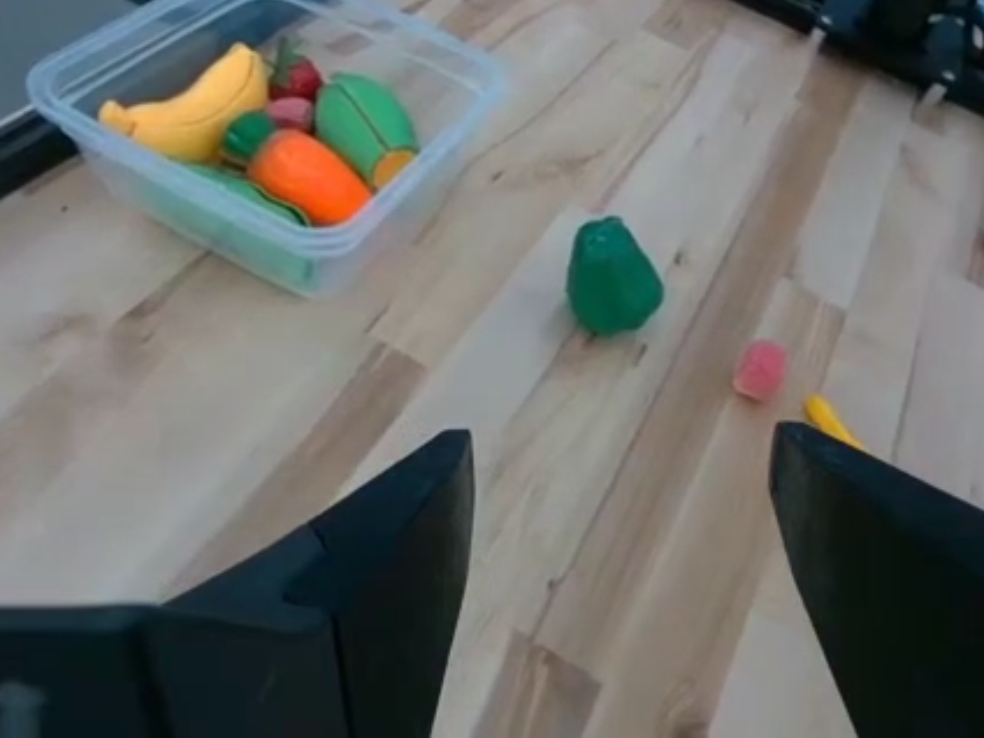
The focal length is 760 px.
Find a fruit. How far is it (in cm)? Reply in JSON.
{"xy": [365, 126], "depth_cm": 39.0}
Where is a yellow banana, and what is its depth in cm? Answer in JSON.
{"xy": [179, 124], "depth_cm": 37.4}
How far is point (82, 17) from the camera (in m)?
1.743
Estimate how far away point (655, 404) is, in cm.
37.7
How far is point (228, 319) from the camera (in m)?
0.354
